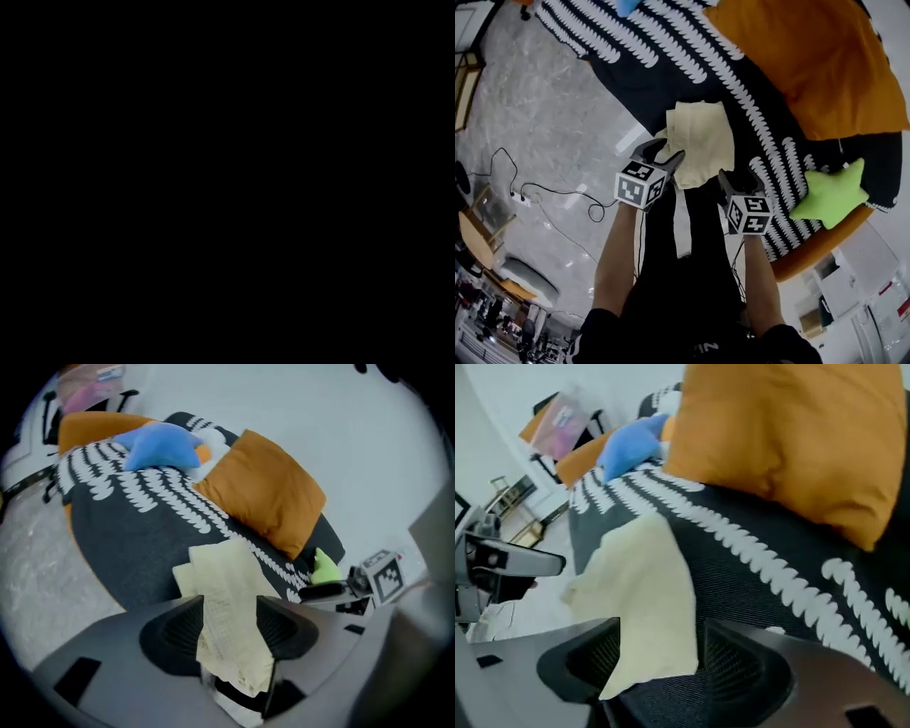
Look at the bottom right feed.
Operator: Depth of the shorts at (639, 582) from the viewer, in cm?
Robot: 18.6 centimeters
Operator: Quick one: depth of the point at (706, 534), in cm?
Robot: 23.4 centimeters
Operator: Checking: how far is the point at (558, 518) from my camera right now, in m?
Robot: 1.267 meters
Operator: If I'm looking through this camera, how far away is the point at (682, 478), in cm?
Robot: 36.8 centimeters
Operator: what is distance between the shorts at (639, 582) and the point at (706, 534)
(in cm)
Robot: 12.6 centimeters
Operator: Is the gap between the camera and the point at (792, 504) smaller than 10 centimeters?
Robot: no
